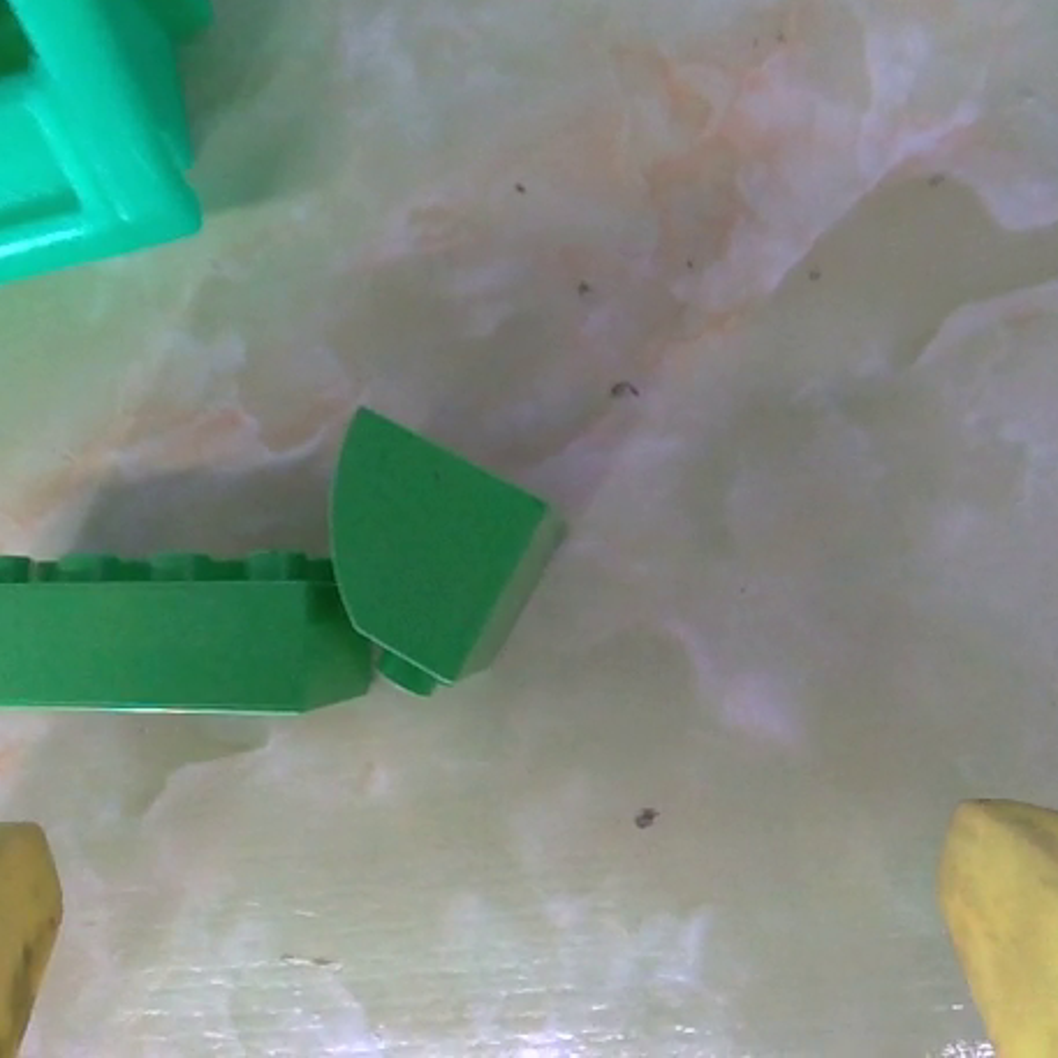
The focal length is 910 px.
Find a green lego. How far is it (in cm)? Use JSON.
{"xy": [443, 549], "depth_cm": 12.7}
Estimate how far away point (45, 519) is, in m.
0.17
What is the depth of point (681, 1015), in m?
0.14
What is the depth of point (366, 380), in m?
0.16
